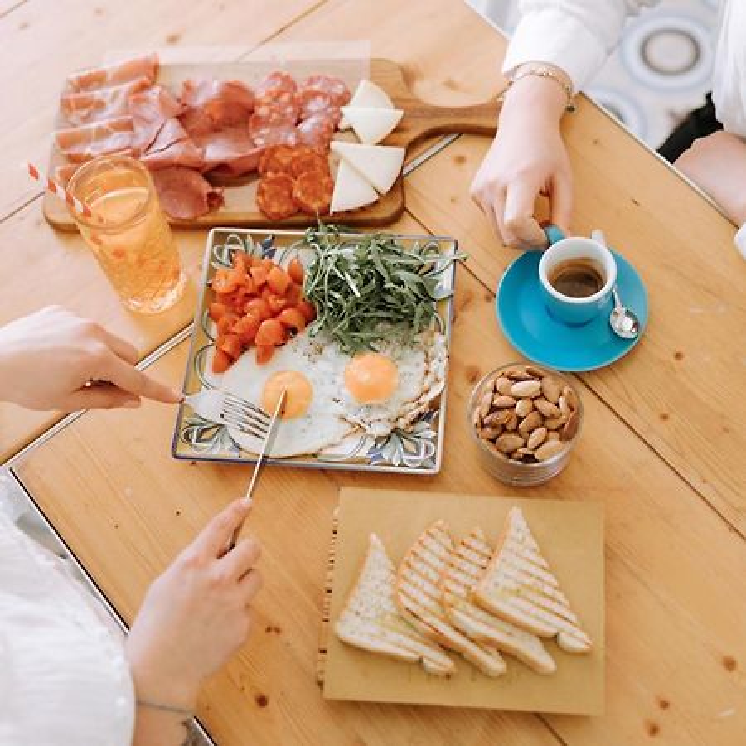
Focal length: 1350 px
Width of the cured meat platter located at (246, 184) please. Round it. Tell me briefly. Somewhere near 18 centimeters.
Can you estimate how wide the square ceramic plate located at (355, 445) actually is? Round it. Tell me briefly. I'd say 25 centimeters.
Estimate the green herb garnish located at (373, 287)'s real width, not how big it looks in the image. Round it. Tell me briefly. Somewhere near 14 centimeters.
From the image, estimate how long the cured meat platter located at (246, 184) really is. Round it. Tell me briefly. Estimated 48 centimeters.
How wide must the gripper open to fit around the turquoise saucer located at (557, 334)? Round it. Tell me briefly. The turquoise saucer located at (557, 334): about 14 centimeters.
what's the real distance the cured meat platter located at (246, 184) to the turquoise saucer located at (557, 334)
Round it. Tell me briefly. I'd say 37 centimeters.
